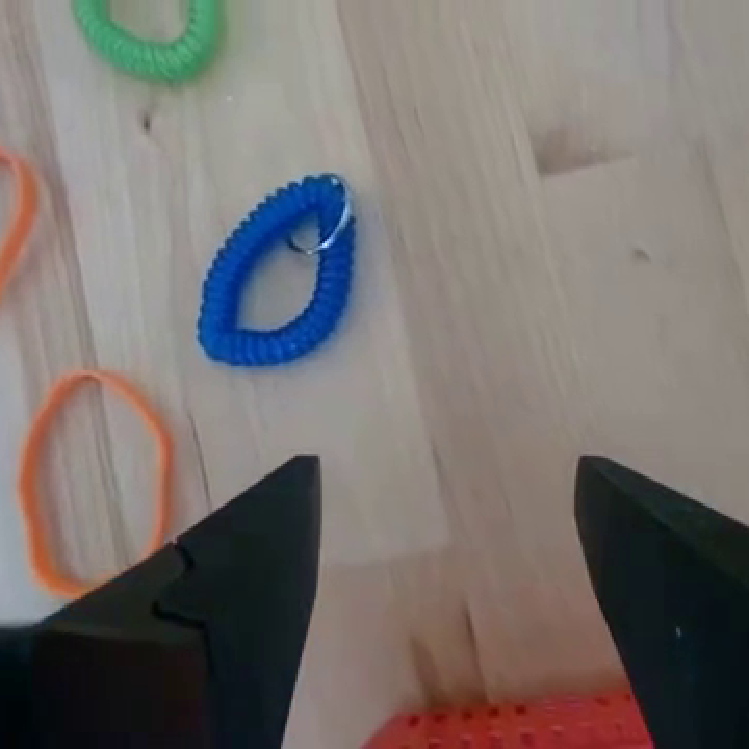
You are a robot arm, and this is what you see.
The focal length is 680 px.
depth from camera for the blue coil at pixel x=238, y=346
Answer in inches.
8 inches
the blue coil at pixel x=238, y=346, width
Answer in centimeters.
4 centimeters
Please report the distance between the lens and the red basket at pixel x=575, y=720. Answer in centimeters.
16 centimeters
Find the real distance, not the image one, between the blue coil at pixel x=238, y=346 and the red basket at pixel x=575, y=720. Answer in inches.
5 inches
